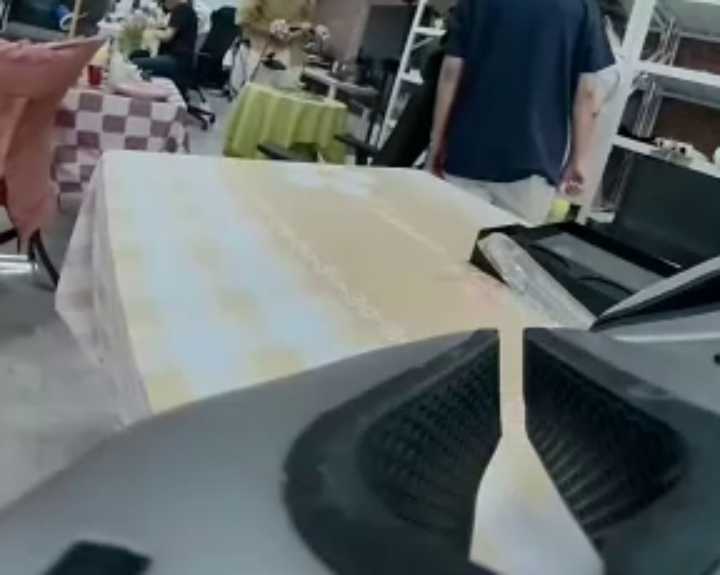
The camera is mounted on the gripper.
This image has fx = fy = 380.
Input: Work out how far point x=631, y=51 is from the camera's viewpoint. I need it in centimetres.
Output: 126.7
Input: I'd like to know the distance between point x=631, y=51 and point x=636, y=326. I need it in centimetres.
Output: 200.0
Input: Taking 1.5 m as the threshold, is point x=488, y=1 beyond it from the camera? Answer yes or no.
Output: no
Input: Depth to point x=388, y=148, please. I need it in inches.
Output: 45.7
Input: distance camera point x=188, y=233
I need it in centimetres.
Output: 37.2
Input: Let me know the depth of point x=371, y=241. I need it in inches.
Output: 17.8
